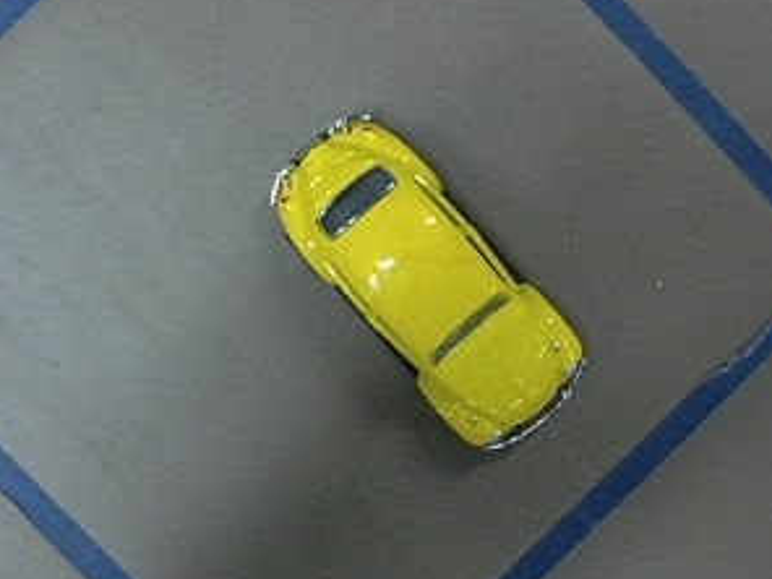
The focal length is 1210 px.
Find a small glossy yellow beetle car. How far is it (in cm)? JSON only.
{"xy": [369, 217], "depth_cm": 35.3}
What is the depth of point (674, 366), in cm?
39.6
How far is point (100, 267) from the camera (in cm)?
38.1
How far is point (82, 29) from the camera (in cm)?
37.8
